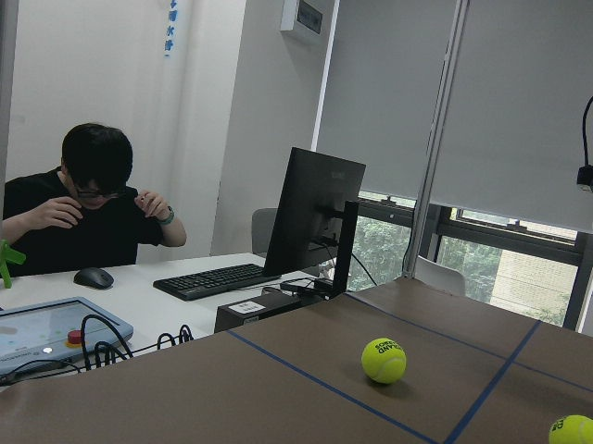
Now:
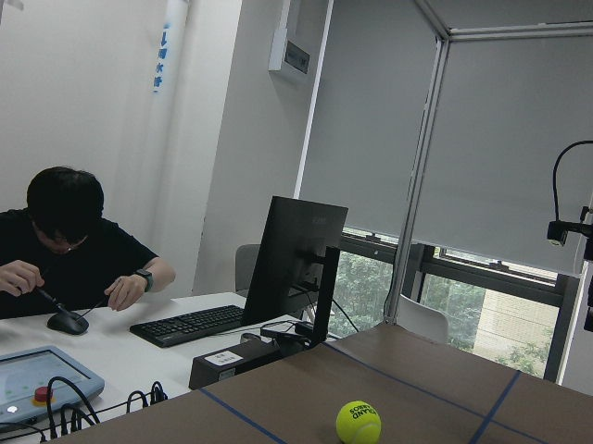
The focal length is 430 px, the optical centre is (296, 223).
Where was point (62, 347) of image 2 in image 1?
[90, 298]
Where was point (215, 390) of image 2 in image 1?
[241, 332]
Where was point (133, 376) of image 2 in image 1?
[159, 325]
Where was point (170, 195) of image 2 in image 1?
[186, 161]
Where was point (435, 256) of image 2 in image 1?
[452, 218]
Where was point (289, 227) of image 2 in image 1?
[308, 178]
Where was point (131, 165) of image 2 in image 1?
[145, 131]
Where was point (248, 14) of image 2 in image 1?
out of view
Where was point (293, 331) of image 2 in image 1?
[312, 286]
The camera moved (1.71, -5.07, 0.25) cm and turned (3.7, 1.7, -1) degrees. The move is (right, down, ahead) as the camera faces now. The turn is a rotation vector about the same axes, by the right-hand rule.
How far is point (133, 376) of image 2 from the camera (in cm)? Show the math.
In image 1: (159, 325)
Lens distortion: small
Without the rotation = (159, 325) rotated by (-3.7, -1.7, 1) degrees = (140, 353)
Shift in y = 353 - 376 = -23 px
Pixels from centre = 353 - 223 = 130 px
Depth = (focal length * move down - pixels from centre * move ahead) / shift = (430 * (-5.07) - 130 * 0.25) / (-23) = (-2180.1 - 32.5) / (-23) = -2212.6 / (-23) = 96.2 cm
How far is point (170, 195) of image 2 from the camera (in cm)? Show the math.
In image 1: (186, 161)
Lens distortion: small
Without the rotation = (186, 161) rotated by (-3.7, -1.7, 1) degrees = (174, 187)
Shift in y = 187 - 195 = -8 px, too small to triangulate
Estimated depth ≈ 244.2 cm
